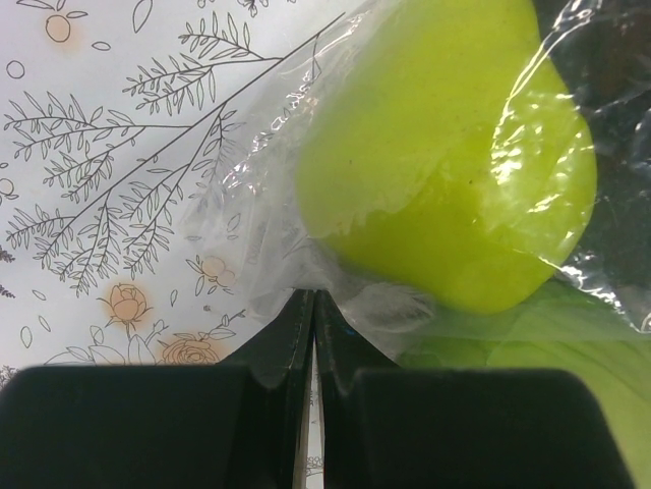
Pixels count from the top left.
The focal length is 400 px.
Question: Less than 10 inches between the lens and the spot at x=244, y=267?
Answer: yes

Question: At what distance from the camera does the spot at x=411, y=258 appear?
Answer: Looks like 3.7 inches.

Question: From the camera, how far is the spot at x=158, y=162?
Answer: Roughly 5.9 inches from the viewpoint.

Question: Compare the spot at x=129, y=182 with the spot at x=286, y=464: which one is closer to the camera?
Answer: The spot at x=286, y=464 is closest.

Question: Where along the depth axis is the spot at x=535, y=89, counting from the camera?
Answer: Around 3.6 inches.

Question: distance from the spot at x=158, y=162 to the spot at x=129, y=182?
Answer: My estimate is 0.6 inches.

Question: distance camera the spot at x=581, y=182
Answer: 3.7 inches or so.

Question: how far the spot at x=286, y=464 from the spot at x=535, y=89
Answer: Just about 3.7 inches.

